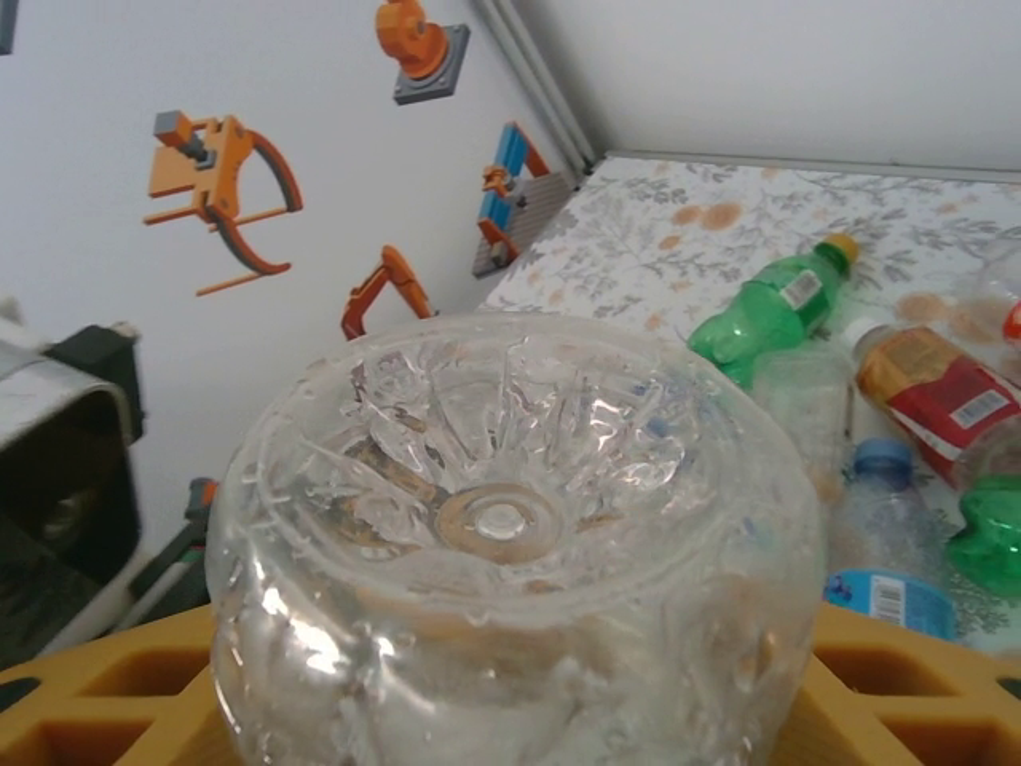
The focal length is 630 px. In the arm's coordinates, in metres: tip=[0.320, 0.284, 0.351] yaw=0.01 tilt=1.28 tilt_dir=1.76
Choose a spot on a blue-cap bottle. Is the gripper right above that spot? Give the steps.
Blue-cap bottle: pixel (881, 463)
Where the gripper would land: below the image
Error right in the image: about 0.080 m
Error up in the image: about 0.184 m
Image right, in the arm's axes = (cos(yaw), sin(yaw)) = (cos(0.01), sin(0.01)) = (1.000, 0.010)
Image up, in the arm's axes = (-sin(yaw), cos(yaw)) = (-0.010, 1.000)
Move = error right * image right + error up * image up = 0.080 * (1.000, 0.010) + 0.184 * (-0.010, 1.000) = (0.078, 0.185) m
Goal = tip + move = (0.320, 0.284) + (0.078, 0.185) = (0.398, 0.469) m
Distance to move = sqrt(0.078^2 + 0.185^2) = 0.201 m
Lined up (within 0.02 m)? 0.201 >= 0.02, so no
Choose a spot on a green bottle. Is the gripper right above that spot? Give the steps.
Green bottle: pixel (774, 305)
Where the gripper would land: below the image
Error right in the image: about 0.061 m
Error up in the image: about 0.315 m
Image right, in the arm's axes = (cos(yaw), sin(yaw)) = (cos(0.01), sin(0.01)) = (1.000, 0.010)
Image up, in the arm's axes = (-sin(yaw), cos(yaw)) = (-0.010, 1.000)
Move = error right * image right + error up * image up = 0.061 * (1.000, 0.010) + 0.315 * (-0.010, 1.000) = (0.058, 0.316) m
Goal = tip + move = (0.320, 0.284) + (0.058, 0.316) = (0.378, 0.600) m
Distance to move = sqrt(0.058^2 + 0.316^2) = 0.321 m
Lined up (within 0.02 m)? 0.321 >= 0.02, so no
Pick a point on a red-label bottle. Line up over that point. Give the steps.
Red-label bottle: pixel (940, 391)
Where the gripper would land: below the image
Error right in the image: about 0.121 m
Error up in the image: about 0.200 m
Image right, in the arm's axes = (cos(yaw), sin(yaw)) = (cos(0.01), sin(0.01)) = (1.000, 0.010)
Image up, in the arm's axes = (-sin(yaw), cos(yaw)) = (-0.010, 1.000)
Move = error right * image right + error up * image up = 0.121 * (1.000, 0.010) + 0.200 * (-0.010, 1.000) = (0.119, 0.201) m
Goal = tip + move = (0.320, 0.284) + (0.119, 0.201) = (0.439, 0.485) m
Distance to move = sqrt(0.119^2 + 0.201^2) = 0.234 m
Lined up to begin with (within 0.02 m)? 0.234 >= 0.02, so no
